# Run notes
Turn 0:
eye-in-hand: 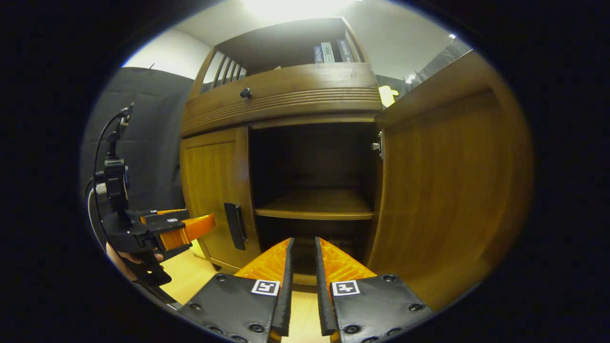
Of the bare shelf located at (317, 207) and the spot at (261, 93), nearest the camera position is the spot at (261, 93).
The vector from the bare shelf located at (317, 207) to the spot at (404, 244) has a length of 9.3 inches.
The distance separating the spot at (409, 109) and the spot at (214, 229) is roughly 20.3 inches.
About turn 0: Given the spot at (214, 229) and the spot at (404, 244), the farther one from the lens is the spot at (214, 229).
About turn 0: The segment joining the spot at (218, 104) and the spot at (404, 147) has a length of 16.4 inches.
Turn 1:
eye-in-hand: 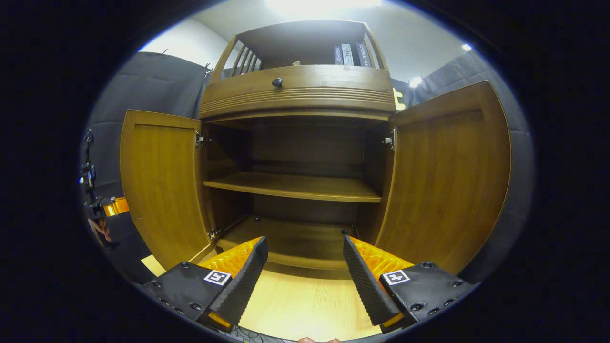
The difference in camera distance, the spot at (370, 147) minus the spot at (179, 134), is 8.6 inches.
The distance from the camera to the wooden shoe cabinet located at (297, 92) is 12.5 inches.
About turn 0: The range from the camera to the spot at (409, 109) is 5.3 inches.
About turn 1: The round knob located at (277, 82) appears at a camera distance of 11.8 inches.
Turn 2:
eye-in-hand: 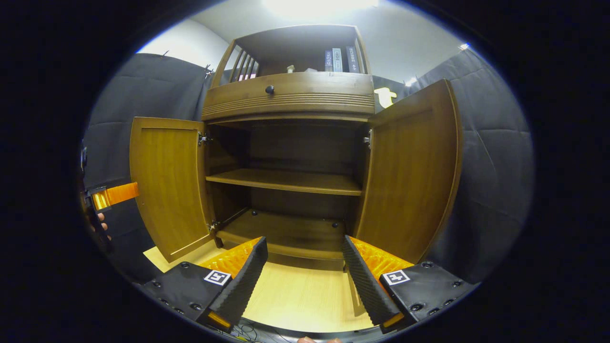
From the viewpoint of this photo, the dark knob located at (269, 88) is 13.9 inches away.
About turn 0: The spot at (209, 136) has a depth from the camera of 12.5 inches.
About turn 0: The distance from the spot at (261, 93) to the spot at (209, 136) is 6.9 inches.
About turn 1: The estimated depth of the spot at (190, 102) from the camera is 37.8 inches.
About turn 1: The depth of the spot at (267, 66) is 28.0 inches.
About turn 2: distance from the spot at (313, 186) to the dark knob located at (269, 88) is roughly 13.7 inches
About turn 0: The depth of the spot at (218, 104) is 12.2 inches.
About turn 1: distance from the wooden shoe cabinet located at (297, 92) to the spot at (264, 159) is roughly 18.6 inches
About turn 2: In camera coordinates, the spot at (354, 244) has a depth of 4.9 inches.
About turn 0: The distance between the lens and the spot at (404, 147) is 6.6 inches.
